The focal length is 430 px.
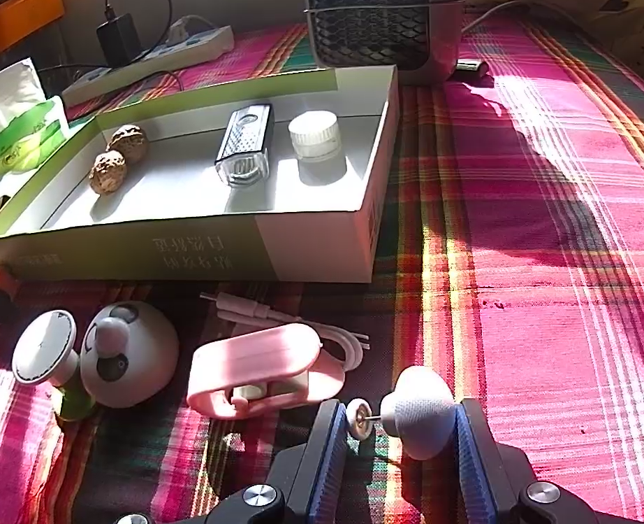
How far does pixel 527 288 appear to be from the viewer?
14.8cm

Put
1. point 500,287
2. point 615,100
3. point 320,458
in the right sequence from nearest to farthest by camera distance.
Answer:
point 320,458 < point 500,287 < point 615,100

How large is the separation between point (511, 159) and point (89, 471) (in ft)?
0.801

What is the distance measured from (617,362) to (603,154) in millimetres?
144

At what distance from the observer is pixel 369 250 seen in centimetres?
15.4

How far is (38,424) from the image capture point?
0.149 meters

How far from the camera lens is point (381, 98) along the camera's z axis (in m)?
0.253

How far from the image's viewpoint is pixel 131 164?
282mm

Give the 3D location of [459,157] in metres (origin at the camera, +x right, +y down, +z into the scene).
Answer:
(0.072, -0.058, 0.219)

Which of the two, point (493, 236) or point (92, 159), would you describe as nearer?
point (493, 236)

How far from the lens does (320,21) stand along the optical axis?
0.932ft

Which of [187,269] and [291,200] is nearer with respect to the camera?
[187,269]

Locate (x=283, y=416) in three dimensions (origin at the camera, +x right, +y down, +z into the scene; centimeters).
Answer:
(-1.3, 4.9, 13.2)

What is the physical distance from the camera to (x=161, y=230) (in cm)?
16.3

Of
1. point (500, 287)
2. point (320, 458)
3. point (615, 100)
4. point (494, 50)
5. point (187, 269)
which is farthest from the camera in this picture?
point (494, 50)

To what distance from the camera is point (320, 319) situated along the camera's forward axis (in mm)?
158

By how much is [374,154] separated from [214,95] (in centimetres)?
16.2

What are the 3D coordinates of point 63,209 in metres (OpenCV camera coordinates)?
(-0.188, -0.041, 0.269)

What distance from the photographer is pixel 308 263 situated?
162 millimetres

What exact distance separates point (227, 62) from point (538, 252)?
0.409 m

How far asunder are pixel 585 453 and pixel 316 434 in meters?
0.080

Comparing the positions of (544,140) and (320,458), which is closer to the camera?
(320,458)

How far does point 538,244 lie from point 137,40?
0.577 metres
